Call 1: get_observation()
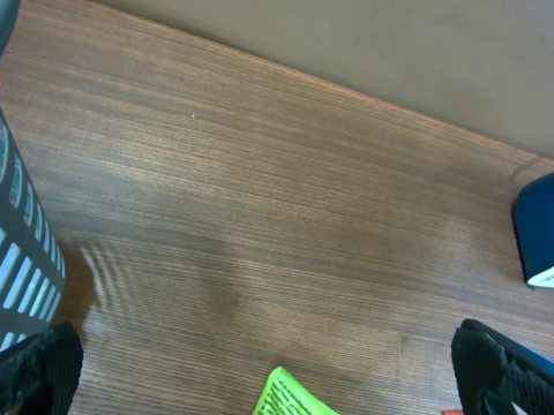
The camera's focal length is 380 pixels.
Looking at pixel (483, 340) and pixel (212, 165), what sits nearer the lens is pixel (483, 340).
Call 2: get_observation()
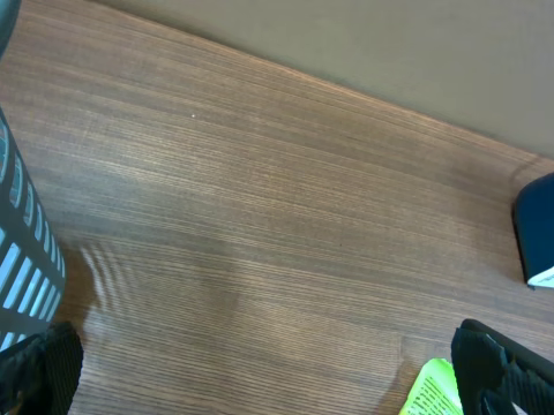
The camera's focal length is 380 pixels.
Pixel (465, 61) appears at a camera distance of 16.1 in.
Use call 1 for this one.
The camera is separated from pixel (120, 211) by 13.5 in.
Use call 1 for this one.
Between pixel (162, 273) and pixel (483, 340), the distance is 11.4 in.
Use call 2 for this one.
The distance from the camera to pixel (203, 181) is 14.7 in.
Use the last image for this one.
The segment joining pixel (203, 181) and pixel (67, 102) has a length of 6.2 in.
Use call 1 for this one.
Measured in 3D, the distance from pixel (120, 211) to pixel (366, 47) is 12.3 in.
